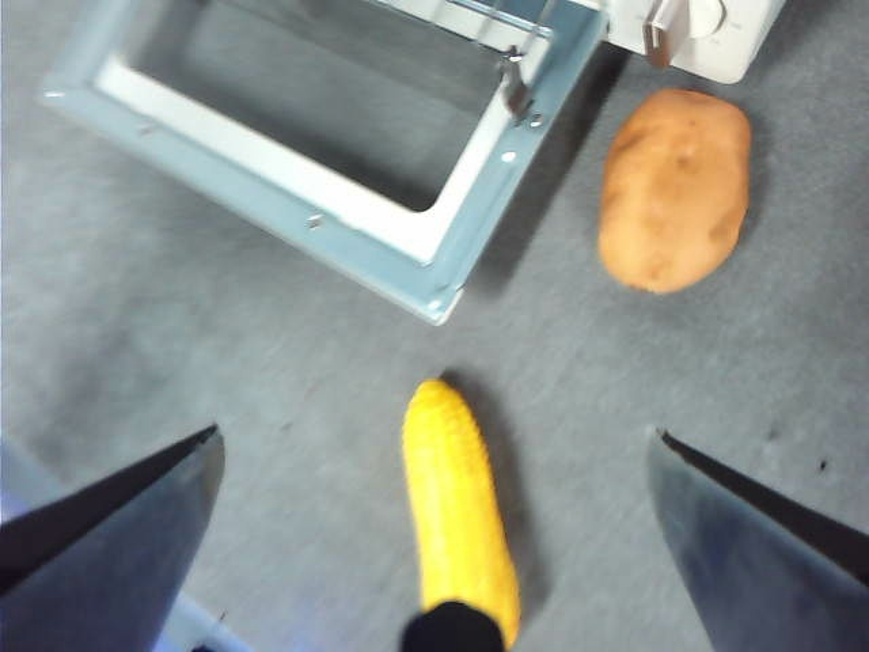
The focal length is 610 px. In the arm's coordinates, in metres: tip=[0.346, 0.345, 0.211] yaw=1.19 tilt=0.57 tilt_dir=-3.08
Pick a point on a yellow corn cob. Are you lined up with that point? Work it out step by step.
Yellow corn cob: at (466, 564)
Going straight down, the gripper lands at: (539, 425)
Error right in the picture ≈ -0.031 m
Error up in the picture ≈ -0.064 m
Picture right, in the arm's axes = (cos(yaw), sin(yaw)) = (cos(1.19), sin(1.19)) = (0.372, 0.928)
Picture up, in the arm's axes = (-sin(yaw), cos(yaw)) = (-0.928, 0.372)
Move = error right × picture right + error up × picture up = -0.031 × (0.372, 0.928) + (-0.064) × (-0.928, 0.372) = (0.048, -0.053) m
Goal = tip + move = (0.346, 0.345) + (0.048, -0.053) = (0.394, 0.292) m
Distance to move = √(0.048² + (-0.053)²) = 0.072 m
Lined up (within 0.02 m)? 0.072 ≥ 0.02, so no
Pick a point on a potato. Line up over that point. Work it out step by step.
Potato: at (674, 203)
Going straight down, the gripper lands at: (539, 425)
Error right in the picture ≈ 0.063 m
Error up in the picture ≈ 0.094 m
Picture right, in the arm's axes = (cos(yaw), sin(yaw)) = (cos(1.19), sin(1.19)) = (0.372, 0.928)
Picture up, in the arm's axes = (-sin(yaw), cos(yaw)) = (-0.928, 0.372)
Move = error right × picture right + error up × picture up = 0.063 × (0.372, 0.928) + 0.094 × (-0.928, 0.372) = (-0.064, 0.093) m
Goal = tip + move = (0.346, 0.345) + (-0.064, 0.093) = (0.282, 0.438) m
Distance to move = √((-0.064)² + 0.093²) = 0.113 m
Lined up before the move (within 0.02 m)? 0.113 ≥ 0.02, so no
